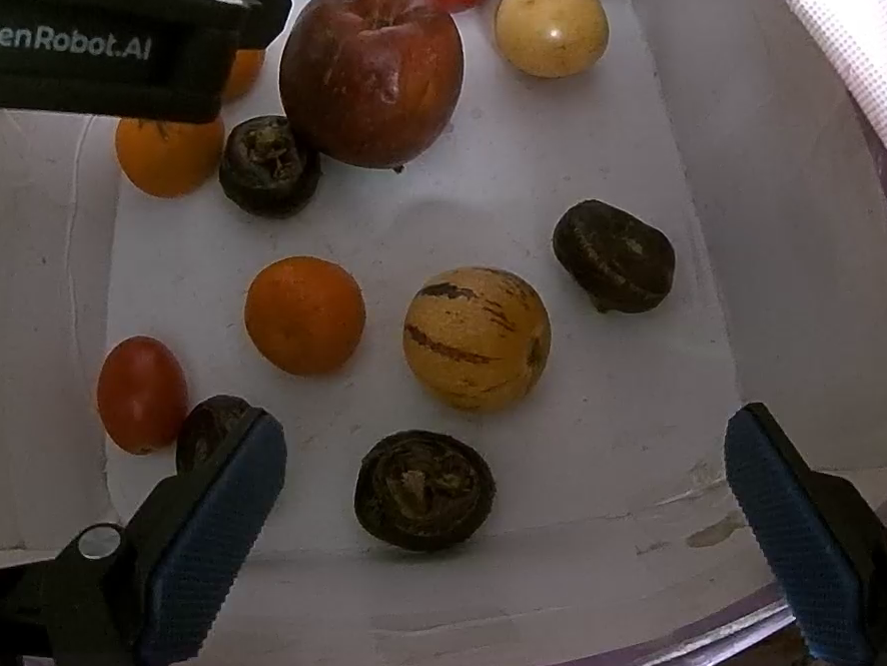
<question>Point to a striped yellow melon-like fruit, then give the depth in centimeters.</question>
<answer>x=477, y=340, 17 centimetres</answer>
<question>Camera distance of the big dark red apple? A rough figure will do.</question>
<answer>Approximately 19 centimetres.</answer>
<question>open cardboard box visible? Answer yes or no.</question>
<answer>No.</answer>
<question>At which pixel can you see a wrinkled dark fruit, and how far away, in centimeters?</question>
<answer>x=269, y=166, 20 centimetres</answer>
